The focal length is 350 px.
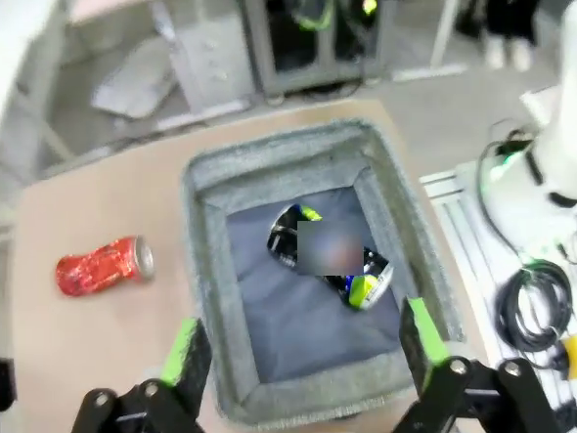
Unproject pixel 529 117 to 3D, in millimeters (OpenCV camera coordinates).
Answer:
(1387, -576, 1654)

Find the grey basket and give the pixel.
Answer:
(206, 279)

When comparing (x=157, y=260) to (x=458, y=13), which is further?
(x=458, y=13)

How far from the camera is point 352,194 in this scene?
1.382 feet

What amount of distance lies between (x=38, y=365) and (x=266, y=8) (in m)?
1.366

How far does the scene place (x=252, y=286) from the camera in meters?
0.376

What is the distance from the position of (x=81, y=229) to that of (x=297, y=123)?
33.2 cm

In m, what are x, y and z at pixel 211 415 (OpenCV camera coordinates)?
(-0.080, 0.208, 0.324)

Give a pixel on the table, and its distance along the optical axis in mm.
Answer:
(64, 347), 357 mm

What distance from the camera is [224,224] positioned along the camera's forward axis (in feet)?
1.345

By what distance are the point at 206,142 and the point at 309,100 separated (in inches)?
50.64

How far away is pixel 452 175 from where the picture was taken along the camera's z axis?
1.925 feet

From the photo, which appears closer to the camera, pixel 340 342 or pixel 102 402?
pixel 102 402

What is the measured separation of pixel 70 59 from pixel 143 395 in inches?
109.17

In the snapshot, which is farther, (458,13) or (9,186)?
(458,13)

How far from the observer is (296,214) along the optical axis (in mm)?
362

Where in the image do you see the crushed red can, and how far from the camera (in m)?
(103,266), 0.363 m

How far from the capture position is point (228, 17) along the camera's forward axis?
1.255 meters

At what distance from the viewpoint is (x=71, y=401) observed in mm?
327

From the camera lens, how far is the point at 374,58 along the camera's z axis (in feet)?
5.162
